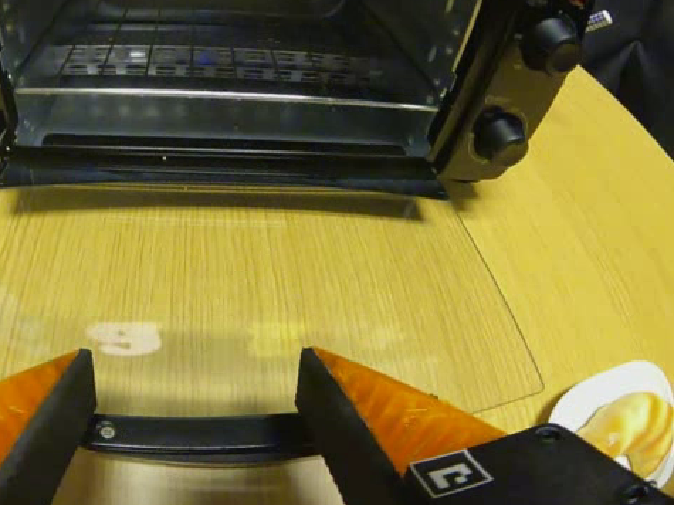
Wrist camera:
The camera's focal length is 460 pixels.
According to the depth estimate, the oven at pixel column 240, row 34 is 11.6 inches from the camera.
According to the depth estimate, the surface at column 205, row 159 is 8.8 inches from the camera.
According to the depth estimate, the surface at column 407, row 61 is 10.2 inches from the camera.
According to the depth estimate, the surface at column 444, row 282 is 9.7 inches from the camera.
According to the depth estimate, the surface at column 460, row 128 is 9.4 inches from the camera.
